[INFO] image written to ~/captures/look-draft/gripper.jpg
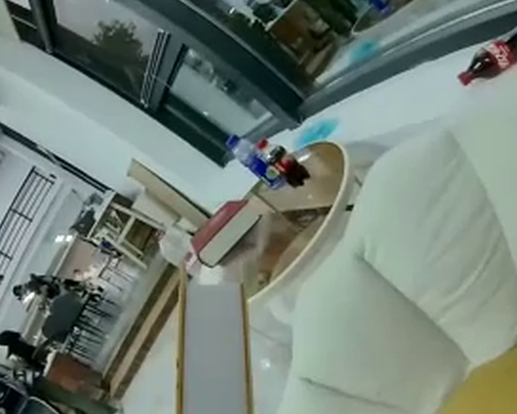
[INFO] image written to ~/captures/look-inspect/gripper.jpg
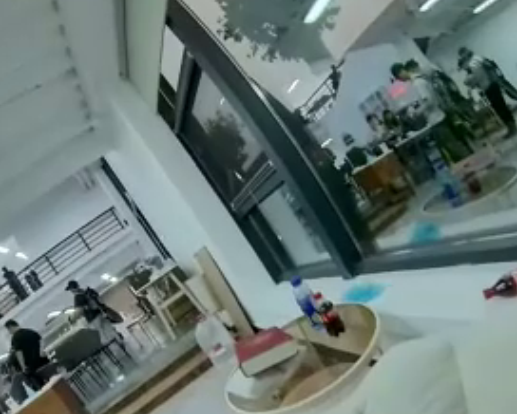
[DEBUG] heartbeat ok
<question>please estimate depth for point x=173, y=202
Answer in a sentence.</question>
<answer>From the lens, point x=173, y=202 is about 227.2 cm away.</answer>
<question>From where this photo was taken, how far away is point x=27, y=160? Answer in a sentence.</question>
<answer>Point x=27, y=160 lies at roughly 220.0 cm from the camera.</answer>
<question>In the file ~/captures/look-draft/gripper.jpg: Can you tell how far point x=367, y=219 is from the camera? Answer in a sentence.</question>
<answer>From where the picture was taken, point x=367, y=219 is about 45.6 cm away.</answer>
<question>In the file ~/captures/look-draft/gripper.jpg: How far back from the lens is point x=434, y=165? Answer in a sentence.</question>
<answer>The scene depth at point x=434, y=165 is 38.6 cm.</answer>
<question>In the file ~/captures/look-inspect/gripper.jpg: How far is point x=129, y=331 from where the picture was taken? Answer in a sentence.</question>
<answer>As far as I can tell, point x=129, y=331 is 330.8 cm from the camera.</answer>
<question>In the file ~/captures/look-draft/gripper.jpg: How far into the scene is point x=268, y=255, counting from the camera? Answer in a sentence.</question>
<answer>Looking through the camera, point x=268, y=255 is about 65.8 cm away.</answer>
